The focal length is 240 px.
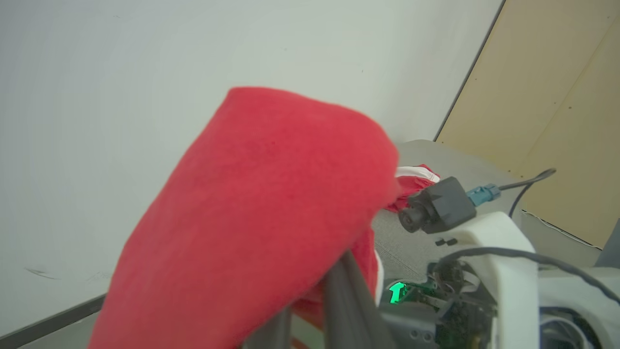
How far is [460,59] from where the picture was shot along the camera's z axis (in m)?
1.350

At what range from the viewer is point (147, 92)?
0.378 metres

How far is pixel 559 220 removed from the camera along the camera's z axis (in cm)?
133.5

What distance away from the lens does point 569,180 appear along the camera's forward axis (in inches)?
49.93

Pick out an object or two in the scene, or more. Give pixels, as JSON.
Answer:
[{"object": "red cloth", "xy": [261, 208]}]

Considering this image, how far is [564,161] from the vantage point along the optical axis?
49.95 inches

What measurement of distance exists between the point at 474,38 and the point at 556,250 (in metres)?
1.260

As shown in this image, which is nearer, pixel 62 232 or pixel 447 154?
pixel 62 232

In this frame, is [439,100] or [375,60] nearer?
[375,60]

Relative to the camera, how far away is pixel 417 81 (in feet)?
3.542

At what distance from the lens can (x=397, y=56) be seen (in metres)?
0.852

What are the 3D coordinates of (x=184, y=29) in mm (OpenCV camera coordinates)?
(-205, -227, 372)

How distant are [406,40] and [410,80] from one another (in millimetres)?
223

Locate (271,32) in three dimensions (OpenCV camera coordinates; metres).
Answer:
(-0.080, -0.281, 0.479)

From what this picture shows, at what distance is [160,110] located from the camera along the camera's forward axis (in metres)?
0.407

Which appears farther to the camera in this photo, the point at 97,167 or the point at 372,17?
the point at 372,17

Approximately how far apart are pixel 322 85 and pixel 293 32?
7.04 inches

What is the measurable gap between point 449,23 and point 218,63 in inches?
42.51
